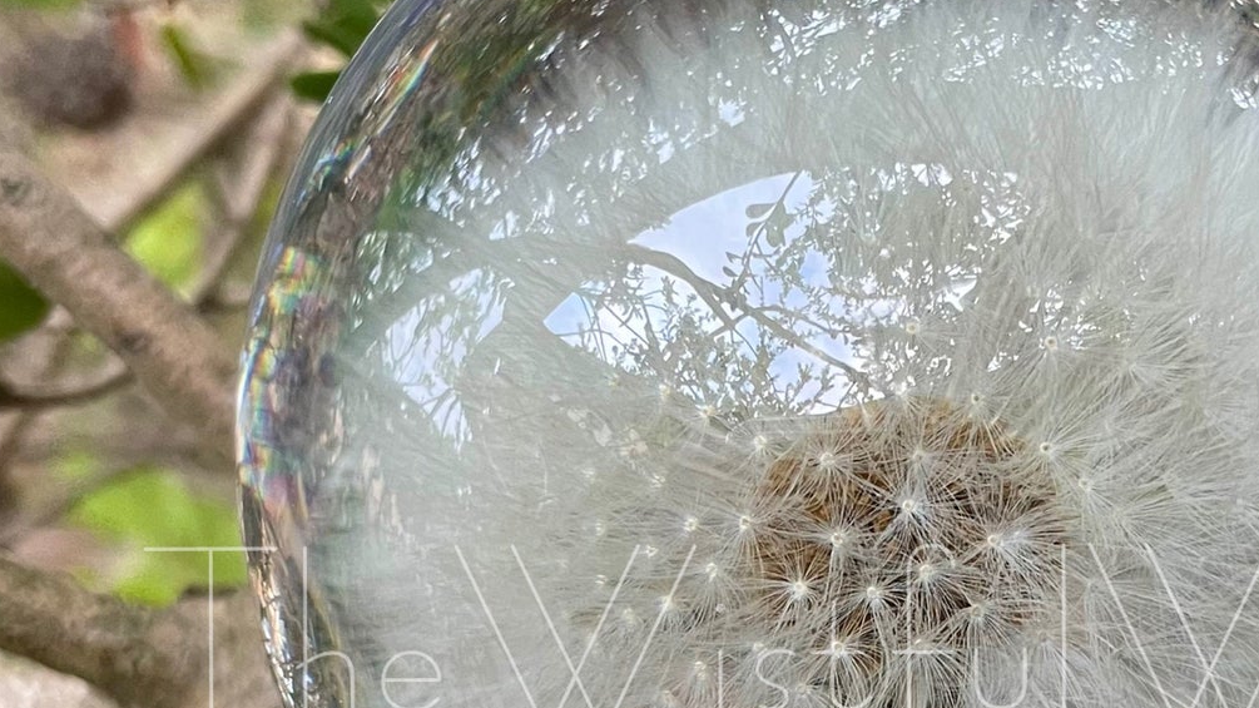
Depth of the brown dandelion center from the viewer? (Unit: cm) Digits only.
16.9
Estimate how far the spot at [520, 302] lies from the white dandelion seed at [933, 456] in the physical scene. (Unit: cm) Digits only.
2.4
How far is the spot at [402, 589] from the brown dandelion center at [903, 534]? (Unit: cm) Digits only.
2.8
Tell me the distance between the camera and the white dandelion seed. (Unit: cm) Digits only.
17.0
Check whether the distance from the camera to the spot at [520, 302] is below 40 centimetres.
yes
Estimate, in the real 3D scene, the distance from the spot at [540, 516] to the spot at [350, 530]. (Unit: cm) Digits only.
1.2
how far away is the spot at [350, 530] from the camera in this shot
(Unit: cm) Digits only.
17.7
